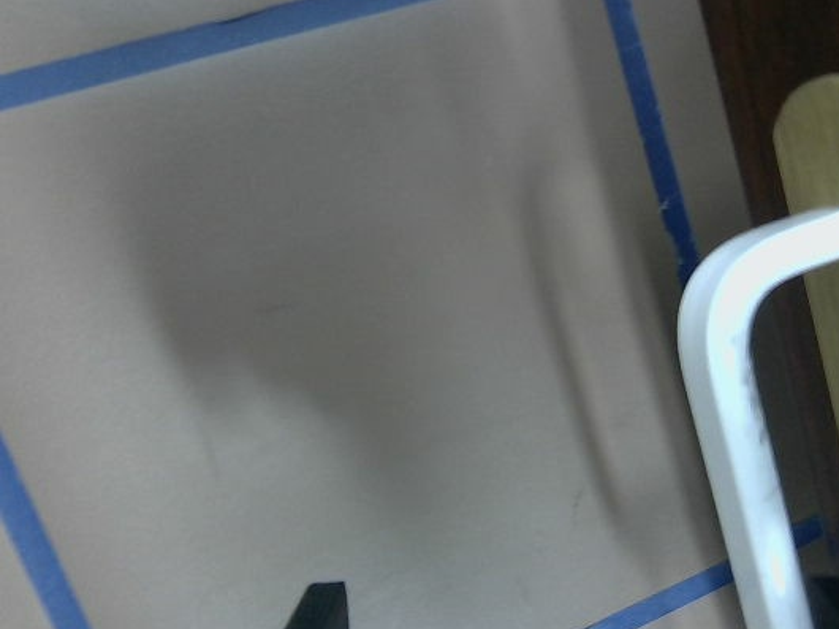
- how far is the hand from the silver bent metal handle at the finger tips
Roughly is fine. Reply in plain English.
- That's about 75 mm.
